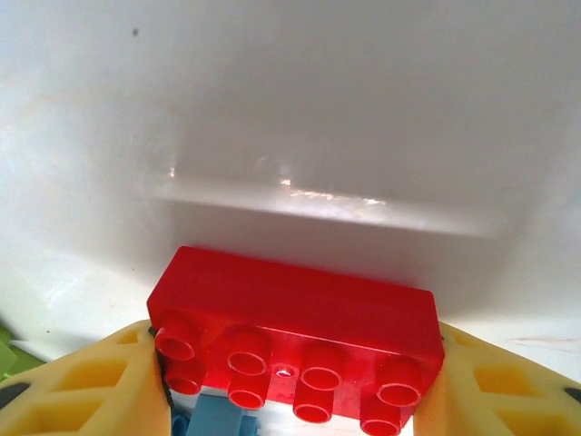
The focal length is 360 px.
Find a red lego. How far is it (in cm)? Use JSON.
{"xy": [323, 342], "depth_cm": 7.3}
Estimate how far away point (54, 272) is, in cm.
10.7
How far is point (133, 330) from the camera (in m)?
0.085
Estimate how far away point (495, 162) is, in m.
0.069
